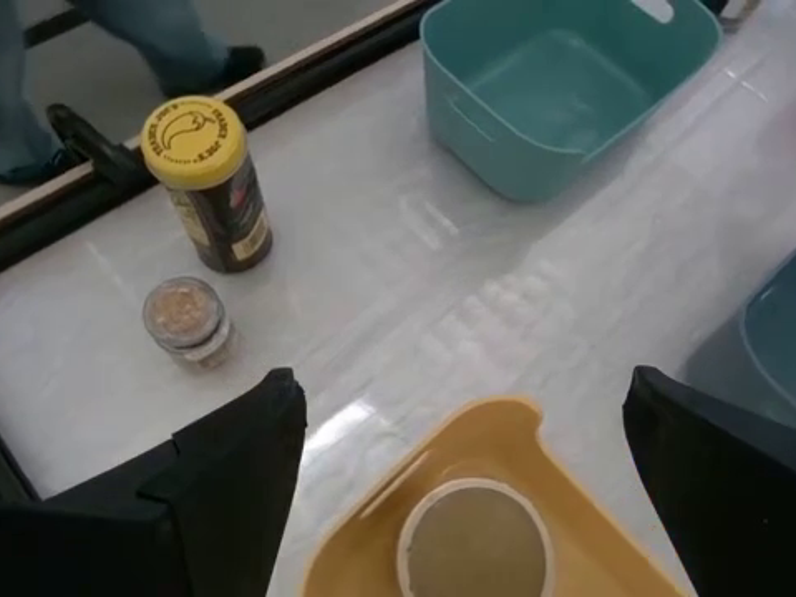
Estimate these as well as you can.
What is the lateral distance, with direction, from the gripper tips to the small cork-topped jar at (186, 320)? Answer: 5.2 inches to the left
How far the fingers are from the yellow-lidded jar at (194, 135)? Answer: 8.6 inches
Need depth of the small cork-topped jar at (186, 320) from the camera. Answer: 11.1 inches
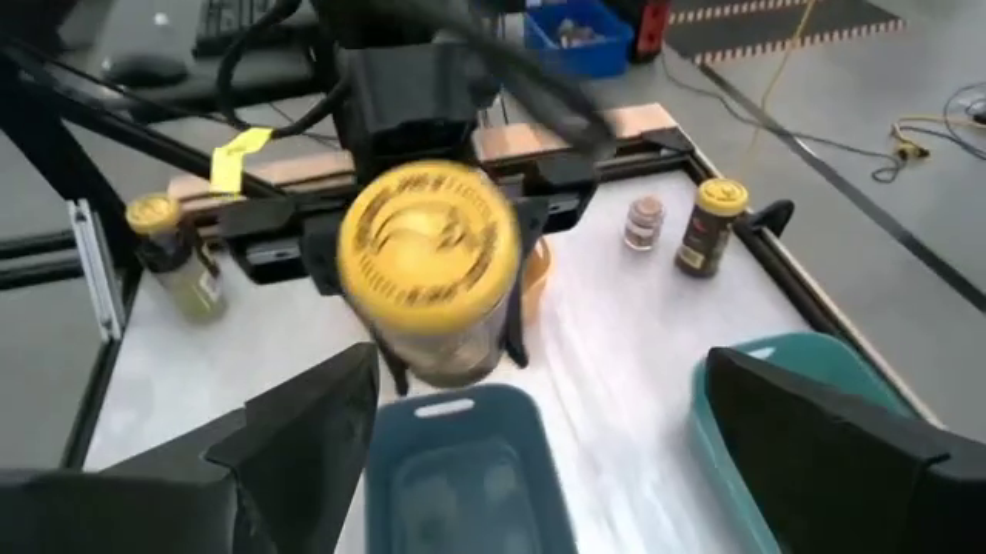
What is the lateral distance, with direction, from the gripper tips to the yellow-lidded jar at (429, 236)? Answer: 1.2 inches to the left
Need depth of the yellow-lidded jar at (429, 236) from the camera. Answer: 5.4 inches
